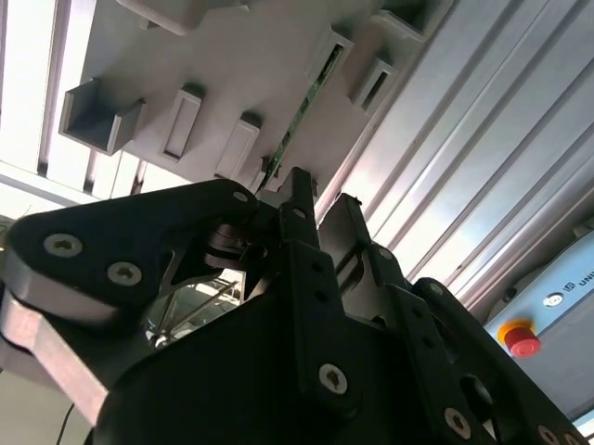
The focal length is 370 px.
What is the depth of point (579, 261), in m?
0.315
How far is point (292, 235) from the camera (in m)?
0.106
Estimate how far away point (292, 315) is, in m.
0.076
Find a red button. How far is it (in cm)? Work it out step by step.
Location: (522, 343)
Edges: (514, 328), (530, 355)
Span in the image = √((530 − 514)² + (355 − 328)²) = 31 px
Real span ≈ 3.1 cm
Depth = focal length × real span / span in the image = 370 × 3.1 / 31 = 37.0 cm
